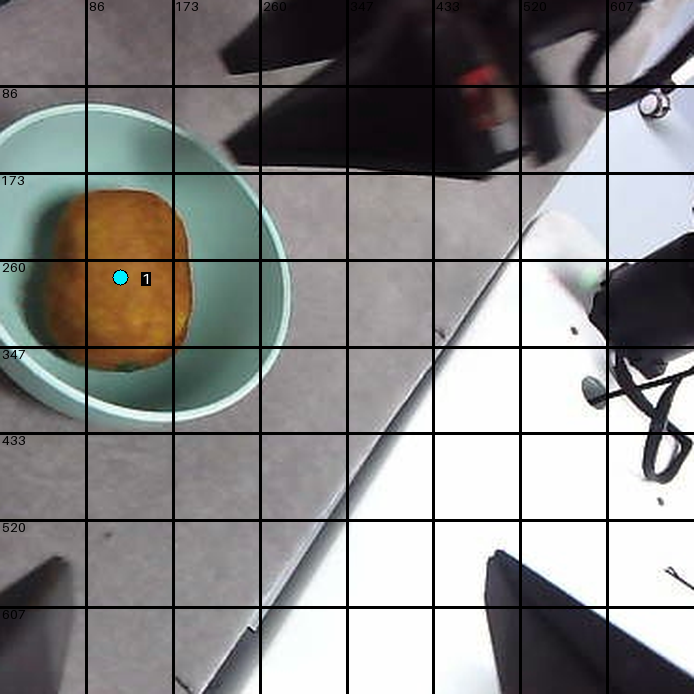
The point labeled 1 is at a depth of 30.3 centimetres.
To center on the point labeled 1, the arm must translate left.
